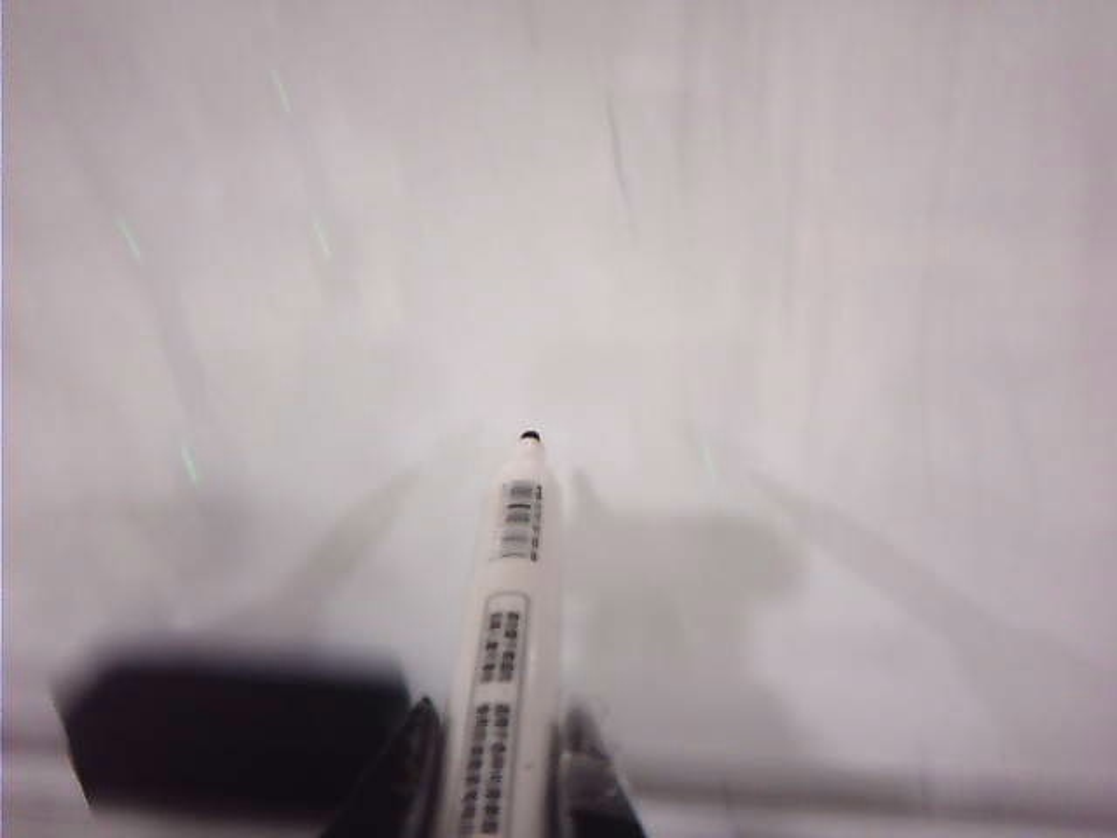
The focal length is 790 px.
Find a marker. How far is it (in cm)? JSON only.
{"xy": [501, 707], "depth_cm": 9.8}
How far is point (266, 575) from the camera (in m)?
0.29
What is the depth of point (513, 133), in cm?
22.5
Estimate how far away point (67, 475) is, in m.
0.29
